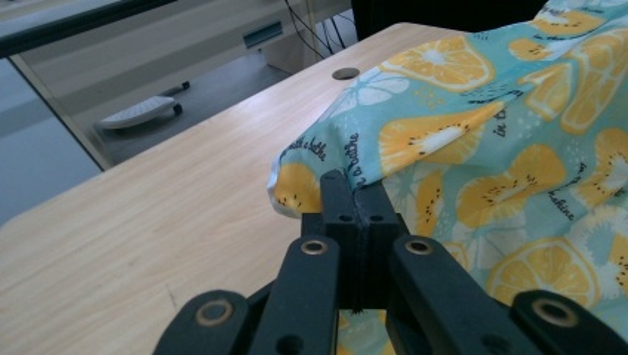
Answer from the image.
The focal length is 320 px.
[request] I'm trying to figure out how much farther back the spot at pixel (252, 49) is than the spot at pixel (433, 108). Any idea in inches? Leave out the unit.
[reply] 54.4
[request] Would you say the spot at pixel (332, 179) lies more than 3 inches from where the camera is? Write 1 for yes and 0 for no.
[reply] 1
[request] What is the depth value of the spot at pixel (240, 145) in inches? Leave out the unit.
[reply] 18.0
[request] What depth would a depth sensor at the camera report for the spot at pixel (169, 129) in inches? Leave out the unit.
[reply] 67.6
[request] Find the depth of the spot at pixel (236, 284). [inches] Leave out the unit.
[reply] 11.5
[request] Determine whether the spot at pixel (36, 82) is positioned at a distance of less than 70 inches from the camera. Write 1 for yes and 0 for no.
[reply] 1
